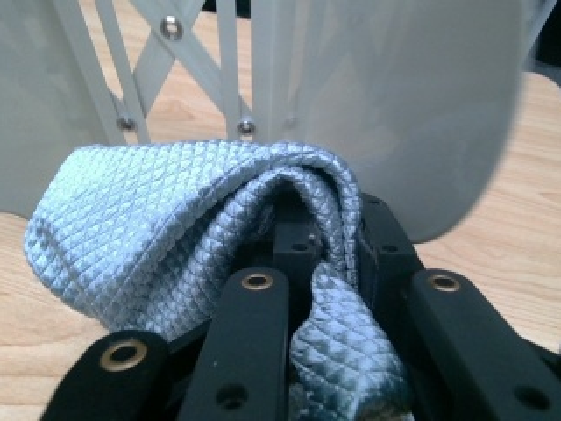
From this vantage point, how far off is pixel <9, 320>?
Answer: Close to 7.1 in.
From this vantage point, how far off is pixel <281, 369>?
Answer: Close to 2.1 in.
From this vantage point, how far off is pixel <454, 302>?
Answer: Close to 2.6 in.
